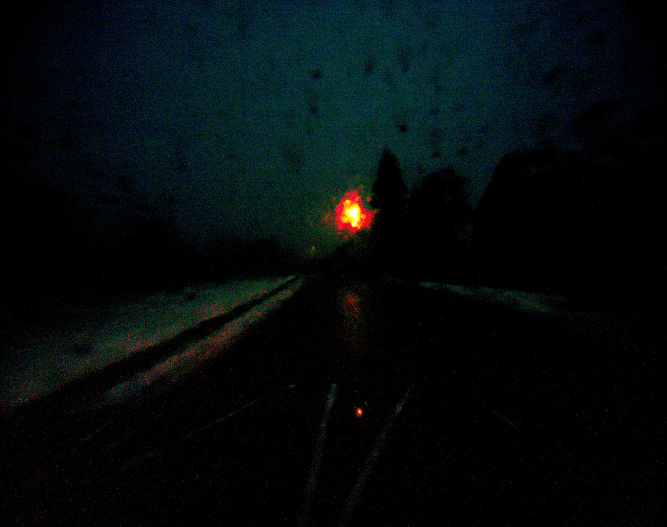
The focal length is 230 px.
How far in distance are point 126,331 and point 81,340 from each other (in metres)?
1.04

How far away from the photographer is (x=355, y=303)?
9862 millimetres

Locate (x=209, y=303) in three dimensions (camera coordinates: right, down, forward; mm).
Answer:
(-5782, 1717, 10788)

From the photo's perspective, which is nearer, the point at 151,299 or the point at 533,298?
the point at 533,298

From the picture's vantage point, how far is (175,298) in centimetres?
1846

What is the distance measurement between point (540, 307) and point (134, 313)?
16.8 m

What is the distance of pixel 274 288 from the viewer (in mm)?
15702

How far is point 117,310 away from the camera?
13779mm

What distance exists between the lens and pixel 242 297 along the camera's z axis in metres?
11.2

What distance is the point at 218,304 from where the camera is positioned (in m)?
9.32

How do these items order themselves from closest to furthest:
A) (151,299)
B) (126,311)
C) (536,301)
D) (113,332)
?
(113,332), (536,301), (126,311), (151,299)

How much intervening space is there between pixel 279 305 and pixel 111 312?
1147 cm

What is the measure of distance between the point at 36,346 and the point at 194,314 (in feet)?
12.0

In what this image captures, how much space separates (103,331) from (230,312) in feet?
11.0

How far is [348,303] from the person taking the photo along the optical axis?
32.1 feet

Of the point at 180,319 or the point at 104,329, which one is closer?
the point at 180,319

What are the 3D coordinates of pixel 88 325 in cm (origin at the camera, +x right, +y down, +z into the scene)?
(-948, 230, 901)

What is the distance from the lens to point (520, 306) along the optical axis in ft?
22.6

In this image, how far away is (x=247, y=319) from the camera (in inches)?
266

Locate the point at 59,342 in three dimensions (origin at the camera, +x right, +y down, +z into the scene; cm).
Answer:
(-720, 200, 612)

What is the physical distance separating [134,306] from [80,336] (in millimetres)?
10866

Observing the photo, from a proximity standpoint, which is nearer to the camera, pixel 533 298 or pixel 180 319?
pixel 180 319

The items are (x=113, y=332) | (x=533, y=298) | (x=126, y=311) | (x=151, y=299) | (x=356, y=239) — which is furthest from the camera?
(x=356, y=239)
